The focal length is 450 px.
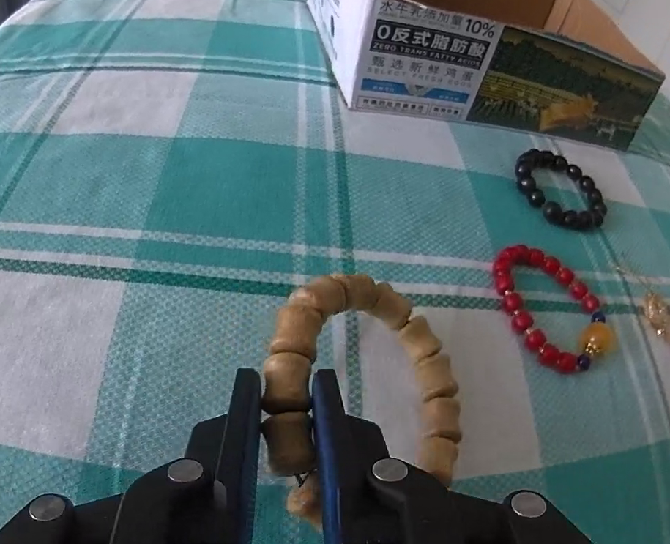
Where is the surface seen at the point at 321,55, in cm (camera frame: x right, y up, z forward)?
(-0.7, 16.8, 32.4)

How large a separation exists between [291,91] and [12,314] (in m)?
0.21

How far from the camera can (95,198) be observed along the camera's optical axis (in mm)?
192

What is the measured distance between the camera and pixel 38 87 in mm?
240

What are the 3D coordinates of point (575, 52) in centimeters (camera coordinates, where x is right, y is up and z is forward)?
(17.1, 14.9, 25.5)

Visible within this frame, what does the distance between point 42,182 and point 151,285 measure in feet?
0.30

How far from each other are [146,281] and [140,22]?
0.28 meters

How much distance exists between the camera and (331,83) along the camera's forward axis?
0.976ft

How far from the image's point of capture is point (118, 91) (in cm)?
24.8

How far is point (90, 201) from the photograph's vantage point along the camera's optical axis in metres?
0.19

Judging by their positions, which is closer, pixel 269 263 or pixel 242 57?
pixel 269 263

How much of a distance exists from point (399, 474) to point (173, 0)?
44.1 cm

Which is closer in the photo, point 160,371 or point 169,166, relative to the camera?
point 160,371

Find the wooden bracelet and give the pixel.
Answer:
(422,362)

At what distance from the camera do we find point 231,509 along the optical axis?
71 millimetres

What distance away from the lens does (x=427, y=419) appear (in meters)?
0.14

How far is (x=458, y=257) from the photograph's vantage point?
21.6cm

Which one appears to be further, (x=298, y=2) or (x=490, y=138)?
(x=298, y=2)
